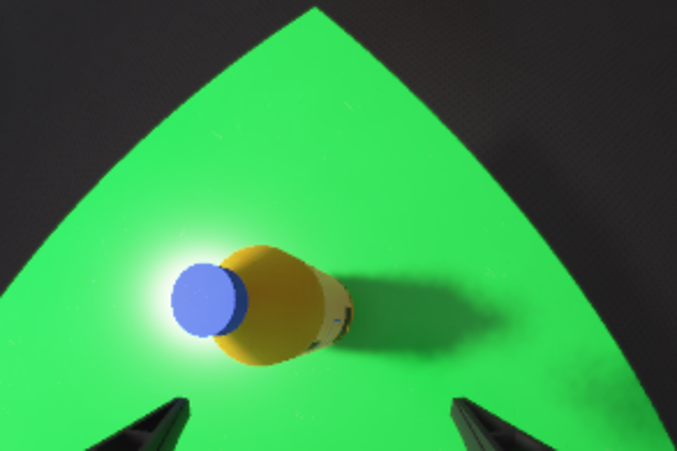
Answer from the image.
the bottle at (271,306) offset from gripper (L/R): 2cm to the left
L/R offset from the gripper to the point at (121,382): 22cm to the left
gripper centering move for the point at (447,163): 12cm to the right / 8cm up
